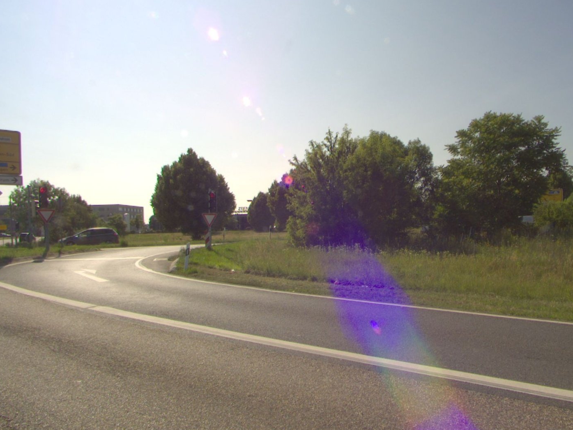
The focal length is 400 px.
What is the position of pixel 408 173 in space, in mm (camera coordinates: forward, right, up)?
(23736, 7355, 2405)

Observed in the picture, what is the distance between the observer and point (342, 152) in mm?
23842

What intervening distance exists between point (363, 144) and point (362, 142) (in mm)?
2971

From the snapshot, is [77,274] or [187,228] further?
[187,228]

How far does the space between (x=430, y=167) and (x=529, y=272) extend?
745 inches

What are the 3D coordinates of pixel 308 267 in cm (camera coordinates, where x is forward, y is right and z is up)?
(1306, 72, -162)

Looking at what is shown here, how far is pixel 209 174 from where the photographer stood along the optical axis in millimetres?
48539

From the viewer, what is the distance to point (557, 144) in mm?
28306

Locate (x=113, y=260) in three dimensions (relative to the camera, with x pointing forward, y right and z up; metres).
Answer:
(18.88, -7.70, -1.99)

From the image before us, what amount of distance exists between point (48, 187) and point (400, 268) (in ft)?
206

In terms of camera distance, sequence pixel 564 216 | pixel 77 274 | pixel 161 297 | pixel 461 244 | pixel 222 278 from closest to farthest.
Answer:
pixel 161 297 → pixel 222 278 → pixel 77 274 → pixel 461 244 → pixel 564 216

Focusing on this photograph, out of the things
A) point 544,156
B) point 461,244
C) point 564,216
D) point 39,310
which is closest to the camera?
point 39,310

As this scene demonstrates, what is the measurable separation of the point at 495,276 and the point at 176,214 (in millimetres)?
40832

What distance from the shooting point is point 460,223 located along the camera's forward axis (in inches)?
1024

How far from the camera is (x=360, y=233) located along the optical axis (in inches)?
869

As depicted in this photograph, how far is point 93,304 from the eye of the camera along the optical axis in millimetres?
8502

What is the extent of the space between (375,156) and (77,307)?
18.0 meters

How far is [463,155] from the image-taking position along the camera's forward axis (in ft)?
108

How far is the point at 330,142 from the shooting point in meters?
24.6

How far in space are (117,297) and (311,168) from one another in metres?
19.3

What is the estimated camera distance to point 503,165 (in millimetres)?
26507

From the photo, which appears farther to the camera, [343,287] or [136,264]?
[136,264]
